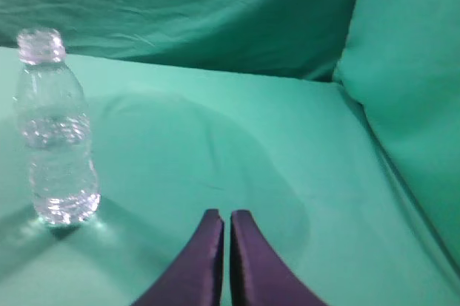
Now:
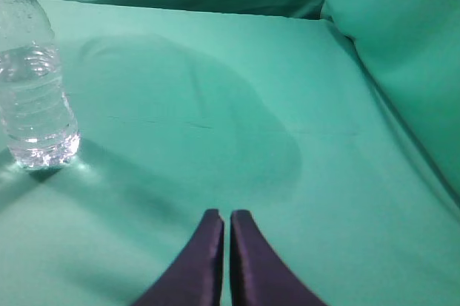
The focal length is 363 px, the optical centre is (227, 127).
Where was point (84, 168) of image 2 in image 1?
[101, 226]
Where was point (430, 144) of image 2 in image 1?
[435, 218]
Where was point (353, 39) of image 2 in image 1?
[363, 105]
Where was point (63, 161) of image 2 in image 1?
[82, 219]
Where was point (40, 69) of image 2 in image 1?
[72, 136]
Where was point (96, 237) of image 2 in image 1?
[108, 299]
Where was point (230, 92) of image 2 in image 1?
[242, 154]
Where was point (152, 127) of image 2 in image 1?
[167, 187]
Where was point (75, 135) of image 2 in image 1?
[96, 195]
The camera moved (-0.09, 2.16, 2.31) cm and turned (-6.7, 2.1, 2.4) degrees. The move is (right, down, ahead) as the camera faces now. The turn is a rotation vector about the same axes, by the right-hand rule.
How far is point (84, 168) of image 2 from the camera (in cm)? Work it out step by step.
In image 1: (101, 226)
Lens distortion: small
With the camera's turn undone = (101, 226) rotated by (6.7, -2.1, -2.4) degrees = (93, 188)
Parallax in y = 188 - 168 = 20 px
Pixels from centre = 188 - 127 = 61 px
Depth = (focal length · move down - pixels from centre · move ahead) / parallax = (363 · 2.16 - 61 · 2.31) / 20 = (784.08 - 140.91) / 20 = 643.17 / 20 = 32.2 cm
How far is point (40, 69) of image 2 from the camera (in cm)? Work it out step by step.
In image 1: (72, 136)
Lens distortion: small
With the camera's turn undone = (72, 136) rotated by (6.7, -2.1, -2.4) degrees = (55, 100)
Parallax in y = 100 - 69 = 31 px
Pixels from centre = 100 - 127 = -27 px
Depth = (focal length · move down - pixels from centre · move ahead) / parallax = (363 · 2.16 - (-27) · 2.31) / 31 = (784.08 - (-62.37)) / 31 = 846.45 / 31 = 27.3 cm
